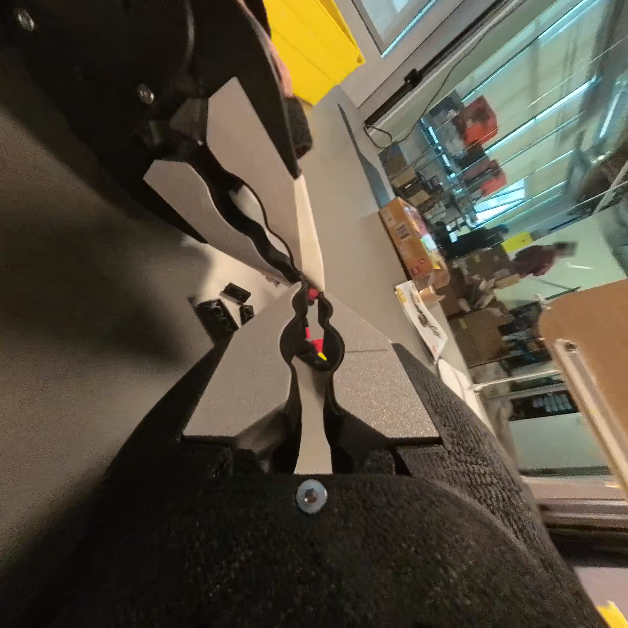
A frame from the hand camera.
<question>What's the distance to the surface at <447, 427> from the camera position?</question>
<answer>3 in</answer>
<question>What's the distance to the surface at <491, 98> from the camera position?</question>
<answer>143 in</answer>
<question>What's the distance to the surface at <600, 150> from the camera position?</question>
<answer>168 in</answer>
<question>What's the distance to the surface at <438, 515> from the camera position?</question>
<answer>2 in</answer>
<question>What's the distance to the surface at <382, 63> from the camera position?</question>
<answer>109 in</answer>
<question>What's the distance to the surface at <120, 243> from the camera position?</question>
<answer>5 in</answer>
